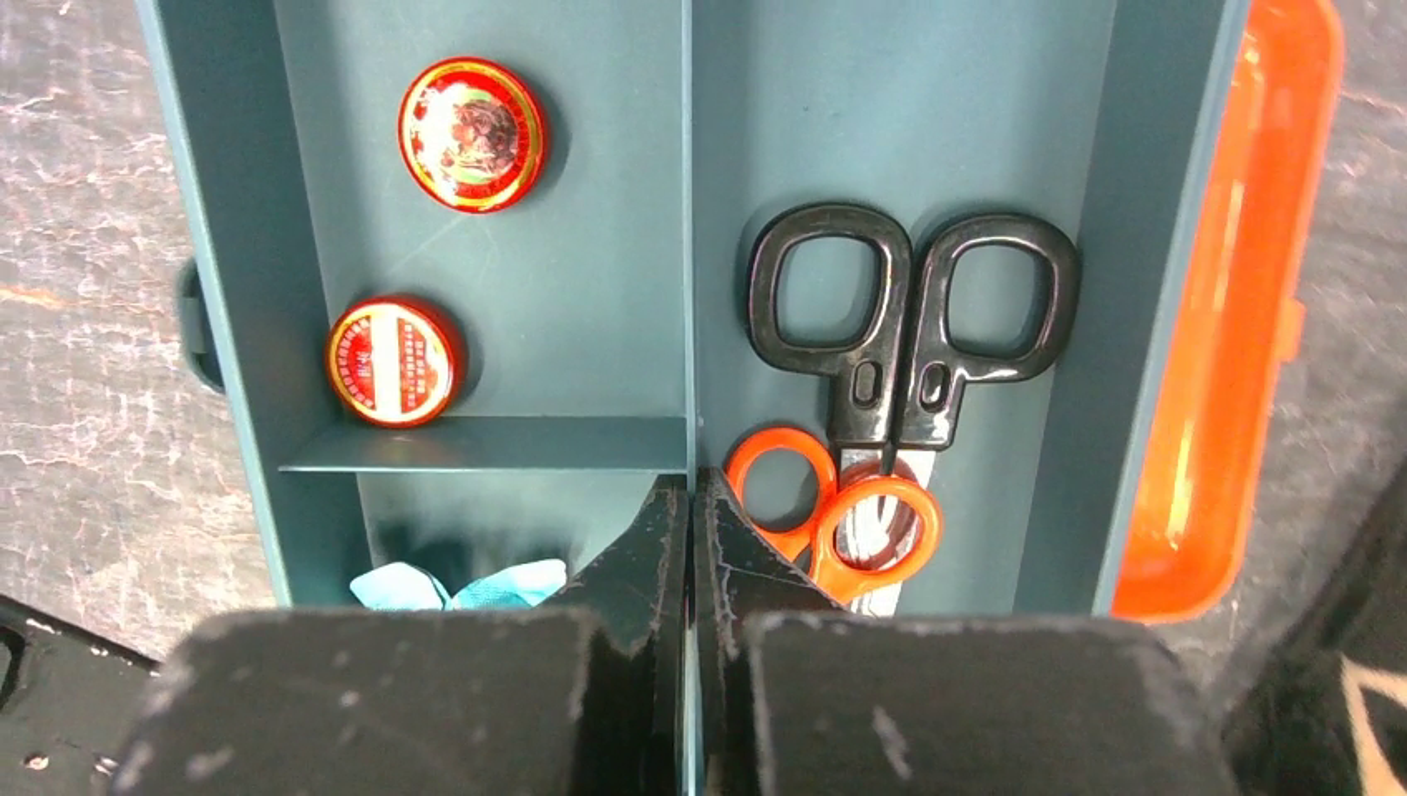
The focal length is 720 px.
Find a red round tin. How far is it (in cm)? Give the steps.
Pixel: (472, 111)
Endpoints: (404, 101), (542, 170)
Apparent size = √((542 − 404)² + (170 − 101)²) = 154 px
Physical size ≈ 2.5 cm
Depth = focal length × physical size / apparent size = 720 × 2.5 / 154 = 11.7 cm
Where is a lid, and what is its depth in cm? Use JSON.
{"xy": [1238, 314], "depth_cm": 25.7}
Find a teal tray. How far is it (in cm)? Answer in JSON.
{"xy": [929, 108], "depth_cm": 13.2}
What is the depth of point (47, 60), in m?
0.32
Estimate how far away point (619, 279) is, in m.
0.14
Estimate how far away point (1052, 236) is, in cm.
13.3
